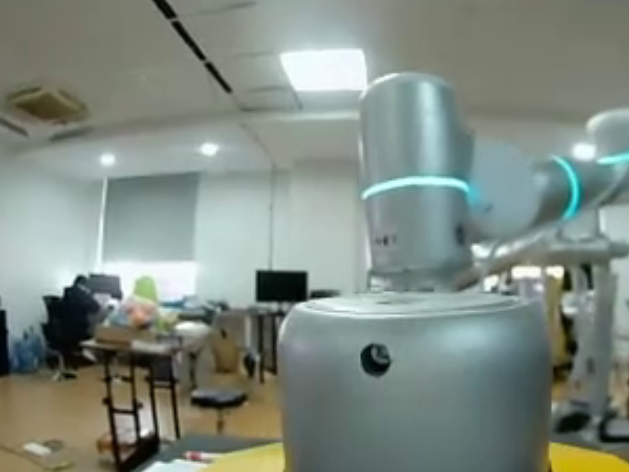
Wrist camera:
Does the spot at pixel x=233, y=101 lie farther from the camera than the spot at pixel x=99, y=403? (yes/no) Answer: Yes.
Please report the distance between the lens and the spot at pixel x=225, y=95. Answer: 3.72m or so.
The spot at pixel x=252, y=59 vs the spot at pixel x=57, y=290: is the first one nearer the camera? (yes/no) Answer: Yes.
